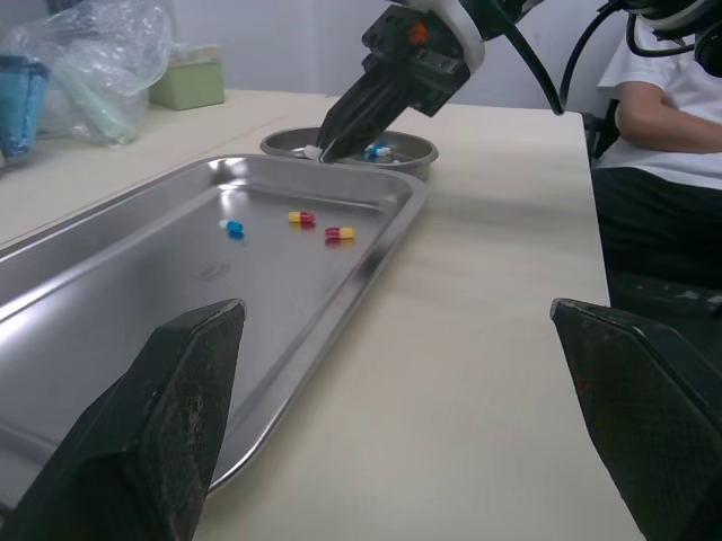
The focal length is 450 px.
Operator: distance from camera to the spot at pixel (411,245)?
Robot: Its depth is about 29 centimetres.
Operator: What's the as-the-crow-flies distance from the seated person at (666,125) to the spot at pixel (343,395)?
Robot: ~109 centimetres
Operator: How much farther away does the seated person at (666,125) sit than the spot at pixel (555,251)?
Robot: That's about 68 centimetres.
Operator: camera to the spot at pixel (639,367) distance pls
Robot: Somewhere near 7 centimetres.
Operator: Quick one: depth of the spot at pixel (168,330)?
Robot: It's roughly 7 centimetres from the lens.
Operator: Kindly provide the distance between the spot at pixel (411,245) and the spot at pixel (168,330).
Robot: ~23 centimetres
